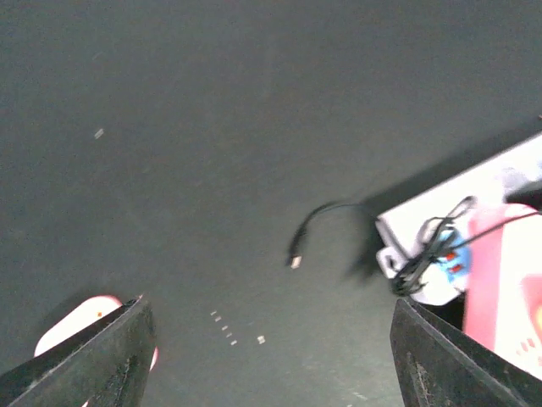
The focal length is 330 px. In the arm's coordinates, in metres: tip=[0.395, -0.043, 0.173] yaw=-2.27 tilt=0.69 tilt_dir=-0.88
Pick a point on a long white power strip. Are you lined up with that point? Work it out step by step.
Long white power strip: at (517, 167)
Spot straight below the gripper: (245, 298)
Offset right in the picture ≈ 0.226 m
Offset up in the picture ≈ 0.106 m
Picture right, in the arm's axes = (cos(yaw), sin(yaw)) = (cos(-2.27), sin(-2.27)) = (-0.644, -0.765)
Picture up, in the arm's axes = (-sin(yaw), cos(yaw)) = (0.765, -0.644)
Move = offset right · picture right + offset up · picture up = 0.226 · (-0.644, -0.765) + 0.106 · (0.765, -0.644) = (-0.064, -0.241) m
New position = tip + move = (0.395, -0.043) + (-0.064, -0.241) = (0.331, -0.284) m
Distance to move = √((-0.064)² + (-0.241)²) = 0.249 m
Lined up (within 0.02 m)? 0.249 ≥ 0.02, so no
